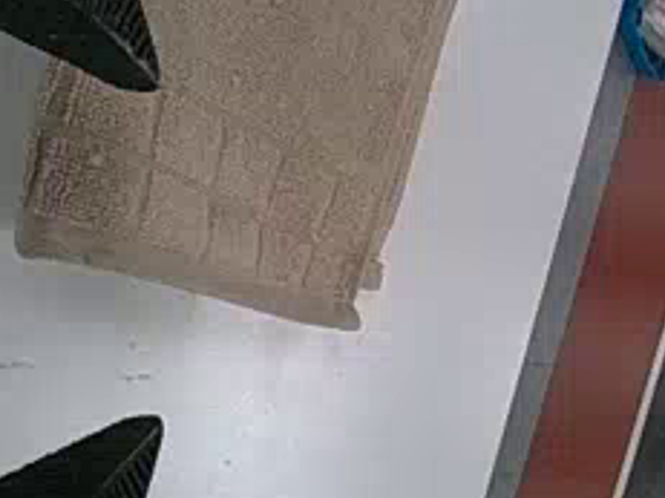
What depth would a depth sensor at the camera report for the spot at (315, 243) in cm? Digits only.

27.5

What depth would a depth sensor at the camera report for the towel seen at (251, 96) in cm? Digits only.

24.5

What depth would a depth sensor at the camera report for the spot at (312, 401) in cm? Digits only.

31.8

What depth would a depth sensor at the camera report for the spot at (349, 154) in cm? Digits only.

28.1

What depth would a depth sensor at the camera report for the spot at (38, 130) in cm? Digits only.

20.2

